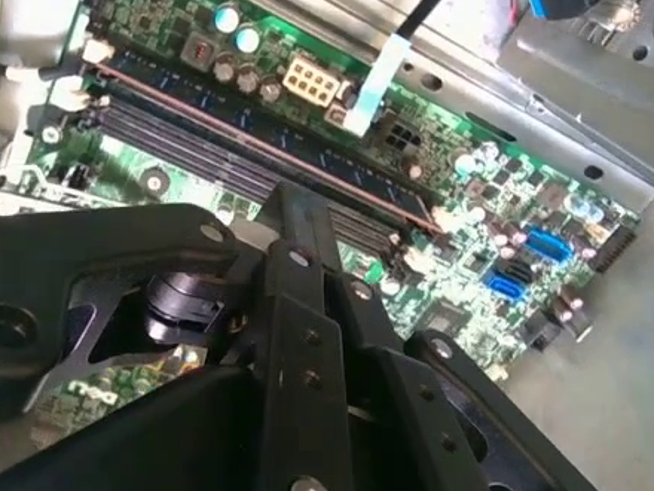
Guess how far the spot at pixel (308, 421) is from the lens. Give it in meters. 0.075 m
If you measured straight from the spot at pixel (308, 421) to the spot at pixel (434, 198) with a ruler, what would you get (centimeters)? 18.5 cm
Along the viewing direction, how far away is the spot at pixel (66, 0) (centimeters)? 20.7 cm
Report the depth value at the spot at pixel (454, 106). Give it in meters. 0.242 m
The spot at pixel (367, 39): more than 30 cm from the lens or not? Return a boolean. false
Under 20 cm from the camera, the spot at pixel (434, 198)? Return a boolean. false
